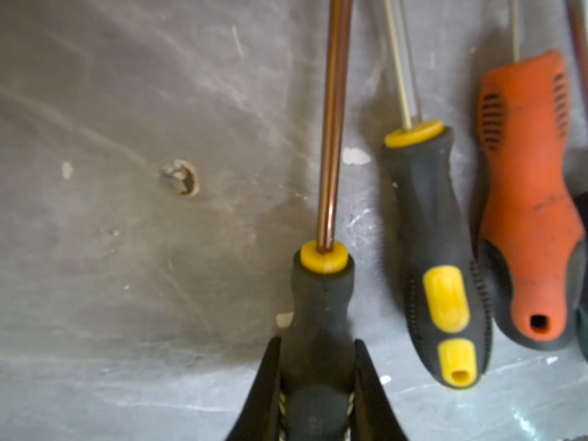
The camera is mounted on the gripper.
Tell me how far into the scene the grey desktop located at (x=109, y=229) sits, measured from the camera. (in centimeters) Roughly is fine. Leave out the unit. 7
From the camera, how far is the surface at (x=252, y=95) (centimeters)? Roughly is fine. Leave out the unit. 6
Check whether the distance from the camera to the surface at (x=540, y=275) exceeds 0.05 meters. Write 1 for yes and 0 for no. 1
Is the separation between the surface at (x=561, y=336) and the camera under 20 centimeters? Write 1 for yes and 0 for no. 1
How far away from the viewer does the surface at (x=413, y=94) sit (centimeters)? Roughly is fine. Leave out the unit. 6
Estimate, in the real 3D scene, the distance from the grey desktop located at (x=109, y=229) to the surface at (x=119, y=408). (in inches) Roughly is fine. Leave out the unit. 3
